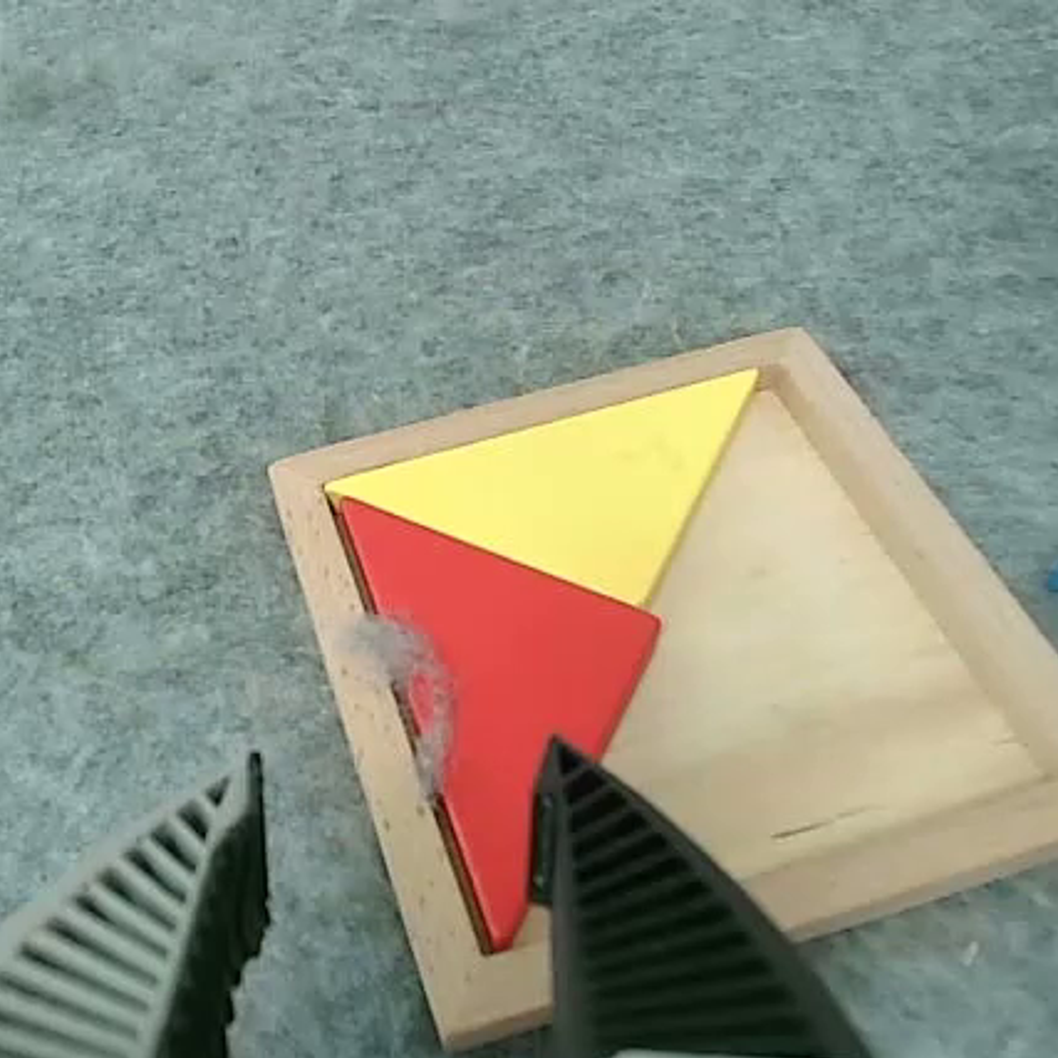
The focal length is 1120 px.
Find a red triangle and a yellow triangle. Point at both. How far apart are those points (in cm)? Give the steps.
Red triangle: at (546, 655), depth ≈ 20.3 cm
Yellow triangle: at (583, 496), depth ≈ 22.3 cm
Gap in the image plane ≈ 3.2 cm
Depth gap = 22.3 - 20.3 = 2.0 cm
Distance = sqrt(gap in the image plane^2 + depth gap^2) = sqrt(3.2^2 + 2.0^2) = 3.8 cm
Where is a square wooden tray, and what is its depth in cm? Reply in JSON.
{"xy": [853, 717], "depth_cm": 19.9}
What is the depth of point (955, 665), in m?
0.20
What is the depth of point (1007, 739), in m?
0.19
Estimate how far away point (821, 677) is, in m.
0.20
